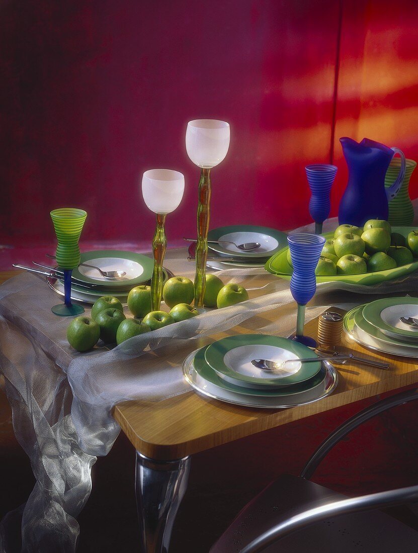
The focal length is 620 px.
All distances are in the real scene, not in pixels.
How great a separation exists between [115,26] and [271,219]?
53.0 inches

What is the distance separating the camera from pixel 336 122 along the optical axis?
3420 mm

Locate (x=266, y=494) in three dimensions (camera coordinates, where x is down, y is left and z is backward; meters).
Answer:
(0.43, -0.11, -1.23)

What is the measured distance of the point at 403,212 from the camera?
1914 mm

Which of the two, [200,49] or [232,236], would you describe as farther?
[200,49]

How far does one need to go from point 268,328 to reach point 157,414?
40 cm

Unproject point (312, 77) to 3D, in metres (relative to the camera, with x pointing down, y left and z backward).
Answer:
(-1.06, -0.55, -3.33)

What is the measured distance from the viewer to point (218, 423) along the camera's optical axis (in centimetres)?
99

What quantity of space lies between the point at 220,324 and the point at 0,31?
1985mm

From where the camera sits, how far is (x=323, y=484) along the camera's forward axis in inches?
81.9

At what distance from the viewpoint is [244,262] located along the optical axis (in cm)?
171

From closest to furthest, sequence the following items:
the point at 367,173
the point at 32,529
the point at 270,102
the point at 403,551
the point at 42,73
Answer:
the point at 403,551
the point at 32,529
the point at 367,173
the point at 42,73
the point at 270,102

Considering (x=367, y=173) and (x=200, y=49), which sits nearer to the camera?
(x=367, y=173)

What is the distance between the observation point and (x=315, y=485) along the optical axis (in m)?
1.28

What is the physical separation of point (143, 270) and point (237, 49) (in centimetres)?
193

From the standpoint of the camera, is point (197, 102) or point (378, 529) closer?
point (378, 529)

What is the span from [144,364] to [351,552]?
500 mm

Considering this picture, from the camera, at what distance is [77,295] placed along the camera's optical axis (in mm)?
1481

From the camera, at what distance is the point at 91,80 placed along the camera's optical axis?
9.47 feet

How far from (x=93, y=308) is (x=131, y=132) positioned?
1.90 m

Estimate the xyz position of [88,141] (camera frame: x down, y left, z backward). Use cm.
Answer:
(-64, 57, -298)

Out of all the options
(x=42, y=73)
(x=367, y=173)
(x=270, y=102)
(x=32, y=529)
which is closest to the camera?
(x=32, y=529)

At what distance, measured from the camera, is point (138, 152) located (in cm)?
310
